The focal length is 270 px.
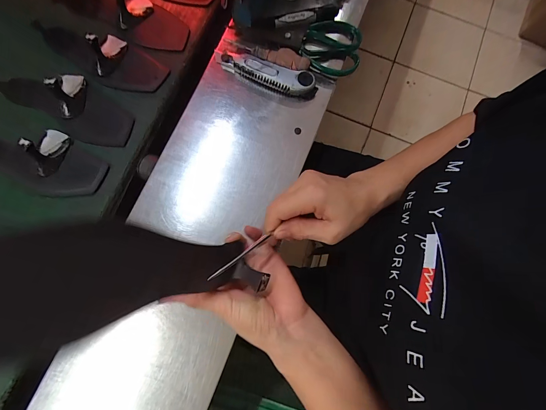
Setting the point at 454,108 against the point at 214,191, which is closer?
the point at 214,191

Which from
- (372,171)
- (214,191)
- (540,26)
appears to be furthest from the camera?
(540,26)

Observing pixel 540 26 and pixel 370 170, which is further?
pixel 540 26

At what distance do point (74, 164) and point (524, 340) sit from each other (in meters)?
0.54

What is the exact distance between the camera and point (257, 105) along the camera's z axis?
1.410ft

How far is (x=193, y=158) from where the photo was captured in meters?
0.40

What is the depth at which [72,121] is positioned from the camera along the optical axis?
419mm

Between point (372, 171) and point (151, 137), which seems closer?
point (372, 171)

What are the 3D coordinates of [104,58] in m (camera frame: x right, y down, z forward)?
(-0.268, -0.233, 0.436)

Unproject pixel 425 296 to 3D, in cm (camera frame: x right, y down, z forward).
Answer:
(11.6, 7.0, 20.9)

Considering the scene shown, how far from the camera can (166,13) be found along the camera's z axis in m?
0.48

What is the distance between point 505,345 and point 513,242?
71 millimetres

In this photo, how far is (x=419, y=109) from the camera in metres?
1.34

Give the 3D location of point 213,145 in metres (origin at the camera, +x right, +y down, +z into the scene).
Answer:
(-0.089, -0.089, 0.408)

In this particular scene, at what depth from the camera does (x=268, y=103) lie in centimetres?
43.2

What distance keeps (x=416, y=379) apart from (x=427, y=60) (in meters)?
1.80

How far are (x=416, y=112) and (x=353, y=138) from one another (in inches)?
12.45

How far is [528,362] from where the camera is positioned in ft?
0.59

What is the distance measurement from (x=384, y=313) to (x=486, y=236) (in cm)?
9.8

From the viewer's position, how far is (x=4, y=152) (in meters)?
0.40

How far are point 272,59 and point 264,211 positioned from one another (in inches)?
9.44

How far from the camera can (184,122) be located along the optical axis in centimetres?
41.7

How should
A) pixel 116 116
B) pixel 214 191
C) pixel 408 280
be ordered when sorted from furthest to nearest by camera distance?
pixel 116 116, pixel 214 191, pixel 408 280
